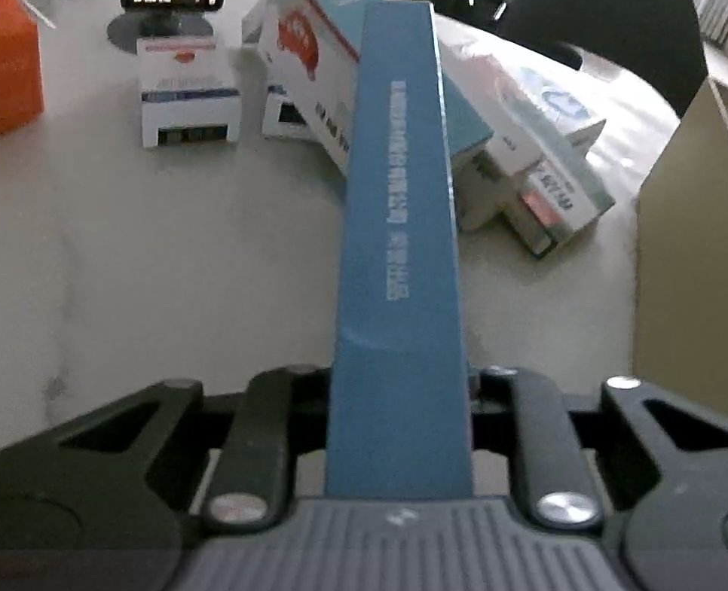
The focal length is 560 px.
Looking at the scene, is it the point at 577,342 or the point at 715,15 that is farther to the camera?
the point at 715,15

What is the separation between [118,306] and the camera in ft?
0.720

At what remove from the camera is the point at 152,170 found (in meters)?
0.272

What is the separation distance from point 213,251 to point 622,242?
0.250m

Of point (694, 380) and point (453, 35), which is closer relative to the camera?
point (694, 380)

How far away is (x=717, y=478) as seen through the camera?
6.2 centimetres

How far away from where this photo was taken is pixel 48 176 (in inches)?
9.77

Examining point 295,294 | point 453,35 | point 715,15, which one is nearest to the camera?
point 295,294

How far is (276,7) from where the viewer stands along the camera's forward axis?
0.257 metres

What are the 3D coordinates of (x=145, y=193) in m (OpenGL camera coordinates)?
(-0.109, 0.048, -0.261)

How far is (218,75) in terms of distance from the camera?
0.293 metres

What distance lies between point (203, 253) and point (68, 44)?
21.4cm

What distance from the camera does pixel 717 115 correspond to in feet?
0.862

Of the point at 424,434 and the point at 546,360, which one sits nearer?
the point at 424,434

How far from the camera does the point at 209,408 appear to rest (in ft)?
0.307

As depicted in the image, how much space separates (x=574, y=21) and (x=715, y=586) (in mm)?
1072

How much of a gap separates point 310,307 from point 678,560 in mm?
206

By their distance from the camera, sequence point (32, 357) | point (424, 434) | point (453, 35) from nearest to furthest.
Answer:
point (424, 434) → point (32, 357) → point (453, 35)

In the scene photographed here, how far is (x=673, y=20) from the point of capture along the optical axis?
33.39 inches

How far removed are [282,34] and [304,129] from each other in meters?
0.059

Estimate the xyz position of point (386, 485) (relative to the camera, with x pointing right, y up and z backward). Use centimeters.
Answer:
(0.3, -3.0, -8.4)

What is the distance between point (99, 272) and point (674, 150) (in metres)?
0.342

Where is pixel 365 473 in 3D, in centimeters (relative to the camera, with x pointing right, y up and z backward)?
(0.0, -2.8, -8.6)
